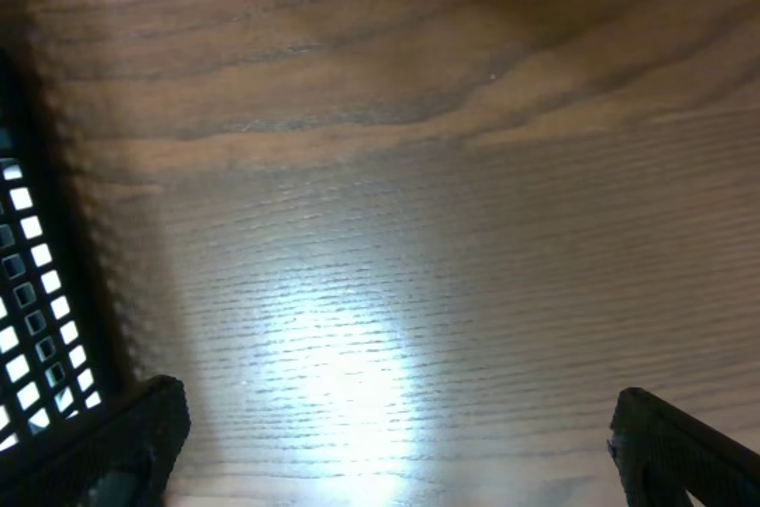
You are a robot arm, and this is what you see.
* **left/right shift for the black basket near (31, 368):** Left: 14.4 cm.
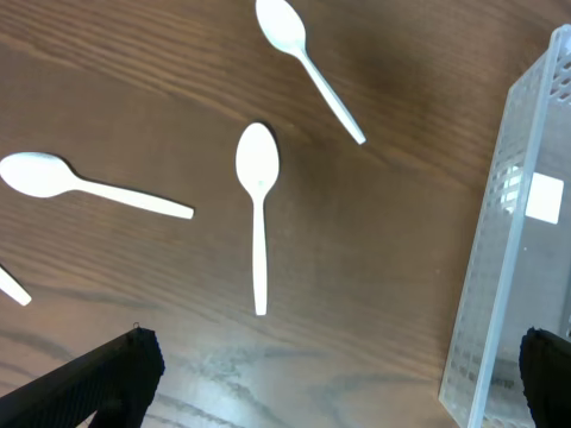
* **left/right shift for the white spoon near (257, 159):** Left: 7.1 cm.
